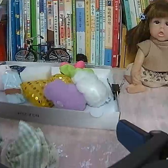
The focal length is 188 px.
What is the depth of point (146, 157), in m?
0.071
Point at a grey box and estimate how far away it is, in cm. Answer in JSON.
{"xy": [35, 114], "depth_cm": 30.2}
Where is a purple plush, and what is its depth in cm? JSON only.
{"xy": [65, 94], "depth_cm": 31.5}
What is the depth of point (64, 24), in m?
0.579
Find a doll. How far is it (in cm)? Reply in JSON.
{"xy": [158, 48], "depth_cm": 42.1}
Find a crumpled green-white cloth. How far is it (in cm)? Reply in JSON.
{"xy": [28, 147], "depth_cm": 19.3}
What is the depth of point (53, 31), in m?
0.590
